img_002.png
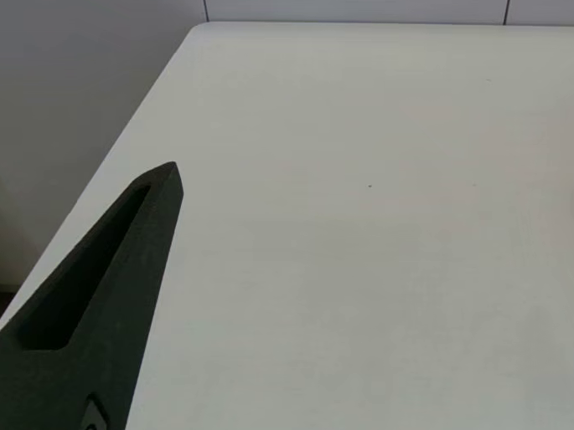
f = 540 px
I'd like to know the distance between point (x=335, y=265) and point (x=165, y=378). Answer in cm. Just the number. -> 13.4
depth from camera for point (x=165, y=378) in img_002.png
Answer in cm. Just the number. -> 33.0
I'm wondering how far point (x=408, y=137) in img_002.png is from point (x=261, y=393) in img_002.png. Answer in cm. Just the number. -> 28.0
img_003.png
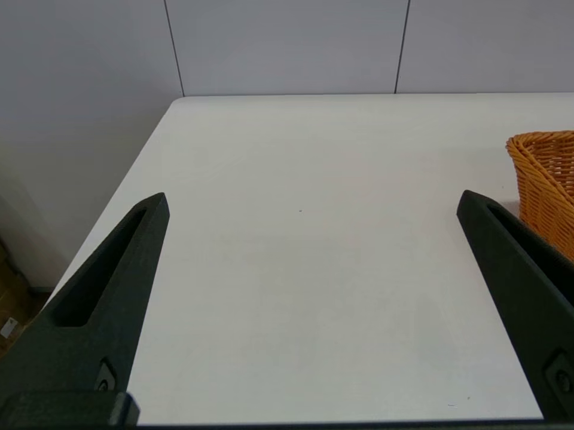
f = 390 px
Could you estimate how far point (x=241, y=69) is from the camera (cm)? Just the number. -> 68.1
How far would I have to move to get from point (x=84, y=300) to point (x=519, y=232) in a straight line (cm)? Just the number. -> 10.7
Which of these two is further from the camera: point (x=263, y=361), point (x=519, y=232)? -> point (x=263, y=361)
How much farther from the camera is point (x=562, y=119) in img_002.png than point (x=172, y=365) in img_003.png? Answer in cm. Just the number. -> 19.5
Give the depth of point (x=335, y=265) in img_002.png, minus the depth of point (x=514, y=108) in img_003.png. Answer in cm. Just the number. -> -27.5
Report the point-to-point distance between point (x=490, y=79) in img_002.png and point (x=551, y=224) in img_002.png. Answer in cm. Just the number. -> 22.5
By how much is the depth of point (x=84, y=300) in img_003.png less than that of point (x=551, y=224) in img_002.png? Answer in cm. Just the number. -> 31.6
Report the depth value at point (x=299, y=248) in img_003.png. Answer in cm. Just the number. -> 40.7
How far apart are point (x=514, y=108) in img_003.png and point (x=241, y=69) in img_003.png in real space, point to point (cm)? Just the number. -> 47.9
